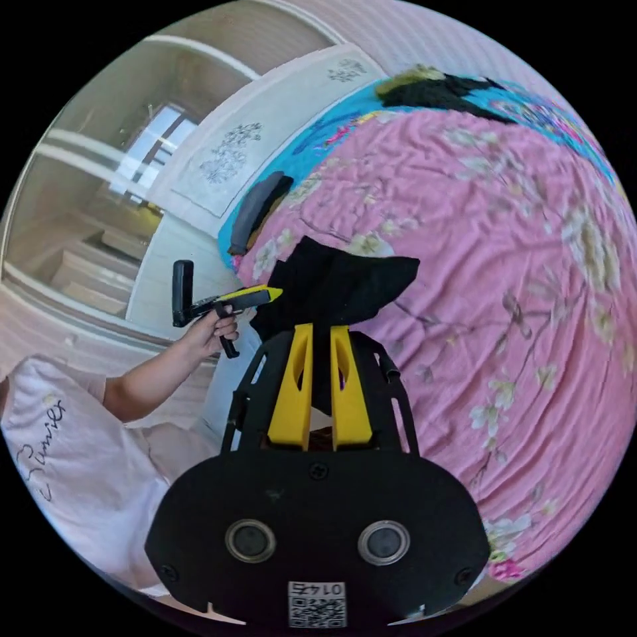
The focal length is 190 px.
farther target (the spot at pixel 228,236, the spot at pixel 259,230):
the spot at pixel 228,236
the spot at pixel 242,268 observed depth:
72.5 centimetres
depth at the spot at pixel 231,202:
105.9 centimetres
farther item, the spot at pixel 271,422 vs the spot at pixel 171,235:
the spot at pixel 171,235
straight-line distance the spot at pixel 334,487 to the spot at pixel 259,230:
86.0 centimetres
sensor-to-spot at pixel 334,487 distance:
4.0 centimetres
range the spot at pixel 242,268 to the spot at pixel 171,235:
97.9 centimetres
